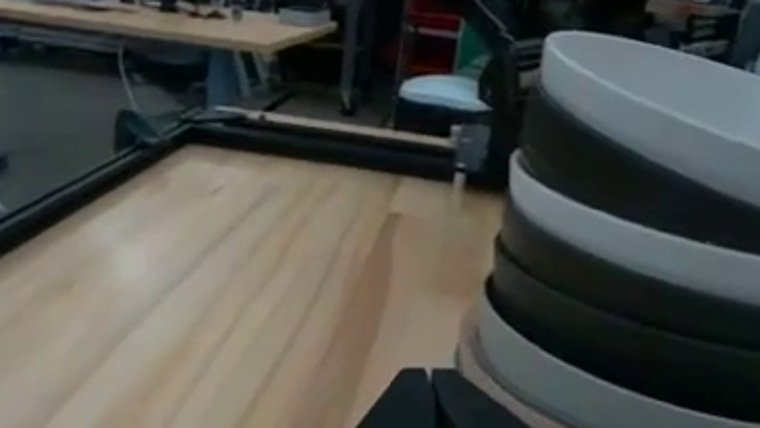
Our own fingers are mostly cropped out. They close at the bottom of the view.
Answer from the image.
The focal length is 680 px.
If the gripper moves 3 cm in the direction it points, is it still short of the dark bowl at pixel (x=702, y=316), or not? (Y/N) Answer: Y
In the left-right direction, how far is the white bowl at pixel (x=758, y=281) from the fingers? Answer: Maybe 8.7 cm right.
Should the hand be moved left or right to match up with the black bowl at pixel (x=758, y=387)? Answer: For the black bowl at pixel (x=758, y=387), it's right.
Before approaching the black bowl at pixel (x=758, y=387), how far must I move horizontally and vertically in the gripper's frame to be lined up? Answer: Move the gripper 9.4 cm right and 3.2 cm down.
